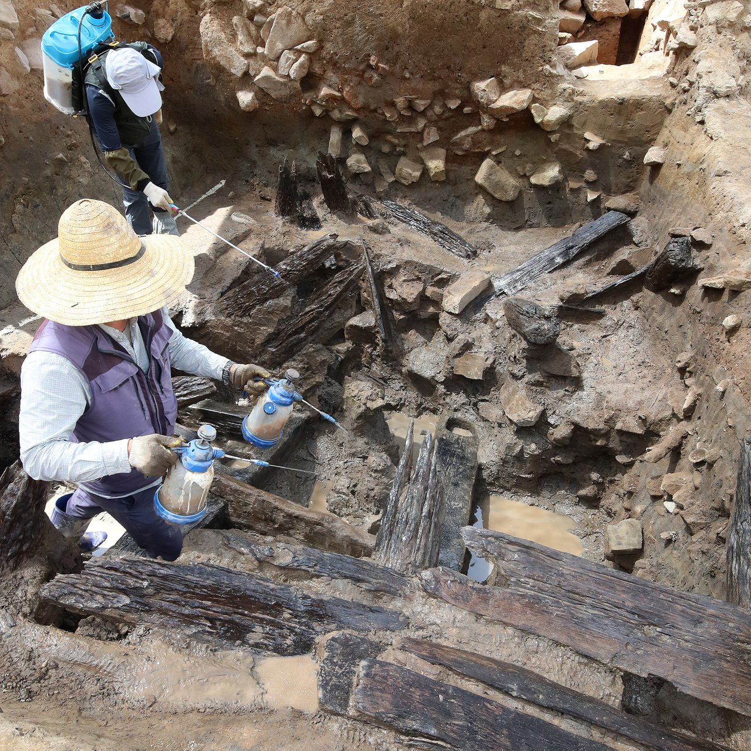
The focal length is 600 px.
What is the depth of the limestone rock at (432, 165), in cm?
549.2
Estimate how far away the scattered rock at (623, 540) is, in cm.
395.3
